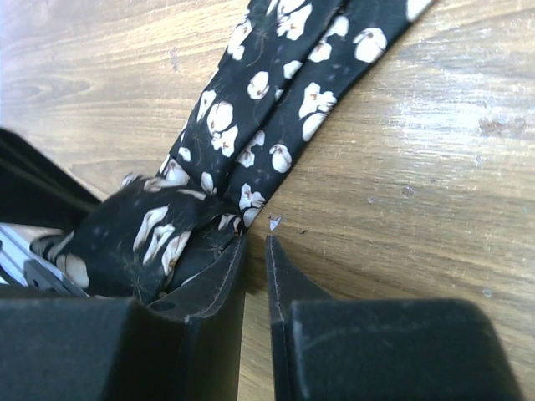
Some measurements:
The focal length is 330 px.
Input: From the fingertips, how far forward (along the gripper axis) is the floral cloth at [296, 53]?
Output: Approximately 45 mm.
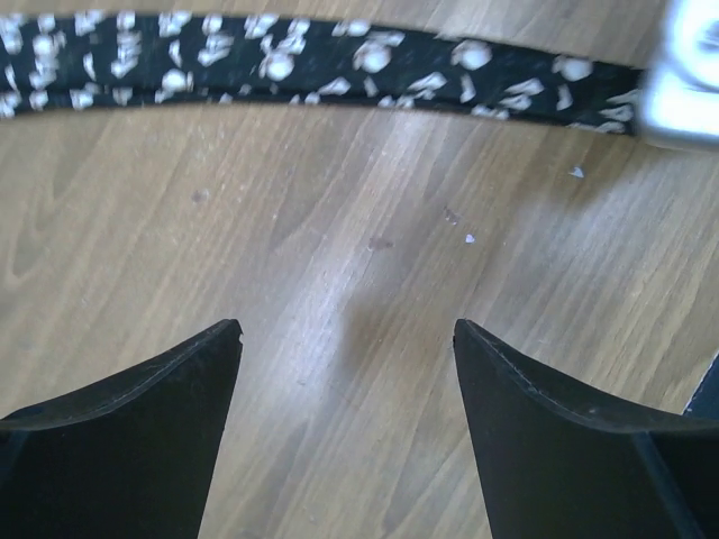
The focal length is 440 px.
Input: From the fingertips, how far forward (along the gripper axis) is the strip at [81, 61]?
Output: Approximately 199 mm.
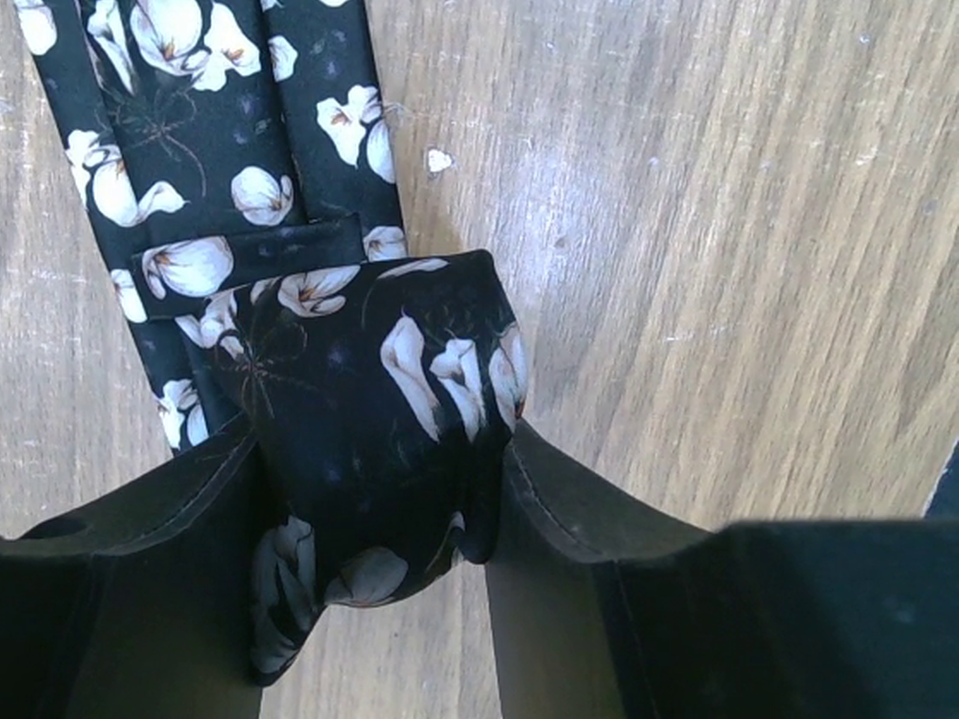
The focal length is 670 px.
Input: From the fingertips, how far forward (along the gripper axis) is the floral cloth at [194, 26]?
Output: Approximately 42 mm.
